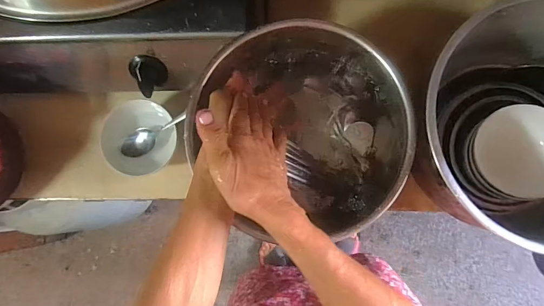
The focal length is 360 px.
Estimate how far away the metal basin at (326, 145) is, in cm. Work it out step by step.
Edge pixels: (204, 70), (407, 178)
Actual size ≈ 28.8 cm
Apparent size = sqrt((407 - 204)^2 + (178 - 70)^2) = 230 px
Depth = focal length * actual size / apparent size = 360 * 28.8 / 230 = 45.1 cm
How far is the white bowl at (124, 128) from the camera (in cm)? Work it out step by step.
Edge pixels: (139, 99), (138, 175)
Actual size ≈ 11.4 cm
Apparent size = sqrt((139 - 138)^2 + (175 - 99)^2) = 76 px
Depth = focal length * actual size / apparent size = 360 * 11.4 / 76 = 54.0 cm
